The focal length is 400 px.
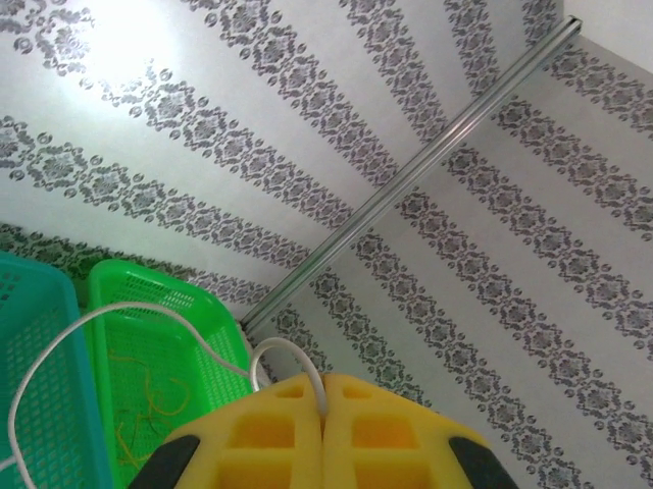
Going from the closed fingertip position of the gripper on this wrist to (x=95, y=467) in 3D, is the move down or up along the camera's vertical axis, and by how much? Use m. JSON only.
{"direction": "down", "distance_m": 0.162}

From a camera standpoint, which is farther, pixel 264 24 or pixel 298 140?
pixel 298 140

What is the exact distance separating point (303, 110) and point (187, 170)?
0.194 m

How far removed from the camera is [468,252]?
31.46 inches

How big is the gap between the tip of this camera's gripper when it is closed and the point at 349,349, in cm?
81.0

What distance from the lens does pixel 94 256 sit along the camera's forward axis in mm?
588

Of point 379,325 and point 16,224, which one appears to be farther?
point 379,325

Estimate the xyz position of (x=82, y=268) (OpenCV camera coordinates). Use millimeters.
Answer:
(-352, 31, 590)

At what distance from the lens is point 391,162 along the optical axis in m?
0.834

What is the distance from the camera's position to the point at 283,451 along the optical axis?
61mm

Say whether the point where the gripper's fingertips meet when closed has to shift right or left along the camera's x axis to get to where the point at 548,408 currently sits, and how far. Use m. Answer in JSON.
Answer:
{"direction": "right", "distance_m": 0.393}

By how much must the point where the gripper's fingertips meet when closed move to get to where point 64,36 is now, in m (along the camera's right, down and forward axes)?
(-0.240, -0.233, 0.278)

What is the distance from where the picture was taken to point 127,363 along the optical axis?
1.944ft

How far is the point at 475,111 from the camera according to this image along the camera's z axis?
2.711 feet

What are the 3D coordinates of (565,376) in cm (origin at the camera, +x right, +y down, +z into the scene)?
(42.2, 22.1, 68.2)

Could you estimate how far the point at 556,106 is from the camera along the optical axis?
0.772 metres

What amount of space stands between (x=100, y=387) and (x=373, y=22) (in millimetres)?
572

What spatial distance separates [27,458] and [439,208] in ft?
2.500

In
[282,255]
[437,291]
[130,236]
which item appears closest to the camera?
[130,236]

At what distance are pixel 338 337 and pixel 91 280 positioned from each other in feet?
1.732

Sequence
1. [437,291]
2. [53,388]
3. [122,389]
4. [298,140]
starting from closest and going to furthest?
[53,388] → [122,389] → [298,140] → [437,291]

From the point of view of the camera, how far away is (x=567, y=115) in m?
0.759

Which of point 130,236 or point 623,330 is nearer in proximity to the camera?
point 130,236

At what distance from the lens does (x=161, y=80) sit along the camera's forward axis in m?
0.453

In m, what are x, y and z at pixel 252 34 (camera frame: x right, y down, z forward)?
(-0.079, -0.253, 0.471)

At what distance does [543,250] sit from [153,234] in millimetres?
681

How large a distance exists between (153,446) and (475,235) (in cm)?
66.3
